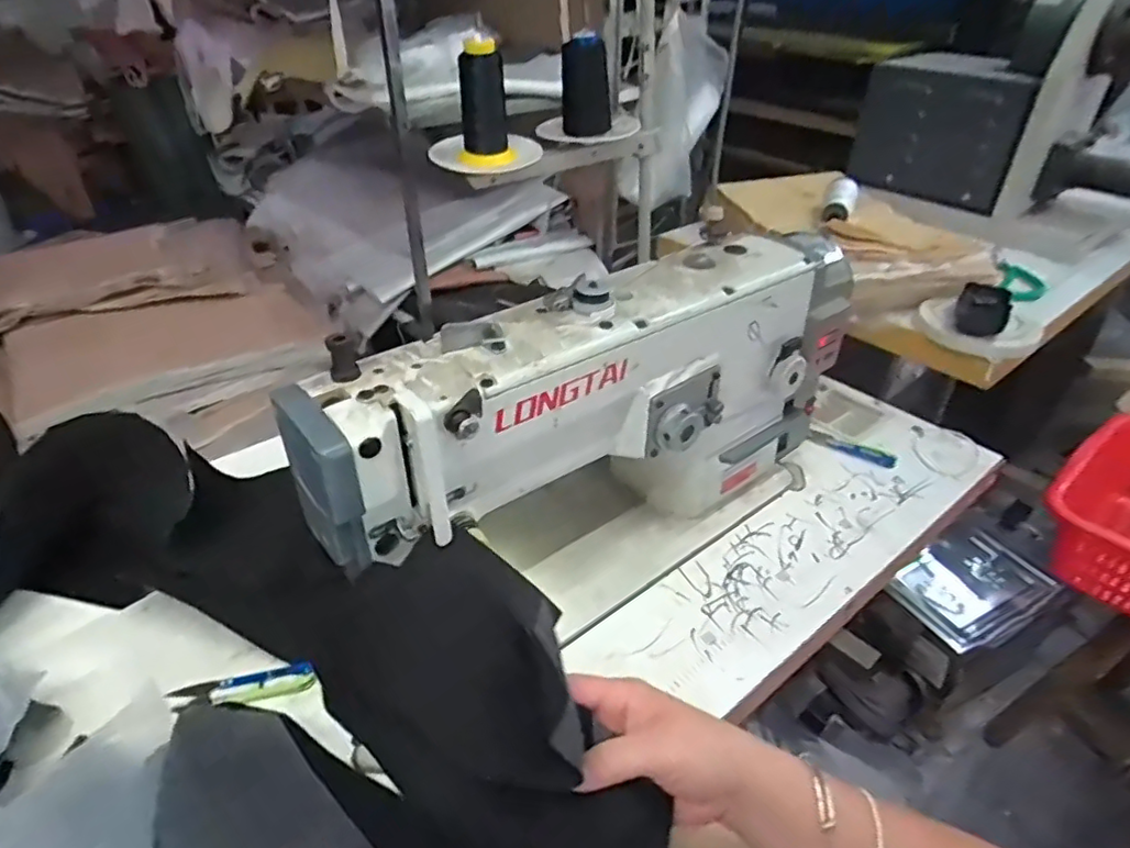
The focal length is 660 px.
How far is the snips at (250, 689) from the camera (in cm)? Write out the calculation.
Endpoints: (170, 706), (315, 674)
Physical size ~ 11.1 cm
Size in pixels = sqrt((315 - 170)**2 + (706 - 674)**2) = 148 px
Distance = focal length * physical size / size in pixels = 660 * 11.1 / 148 = 49.5 cm
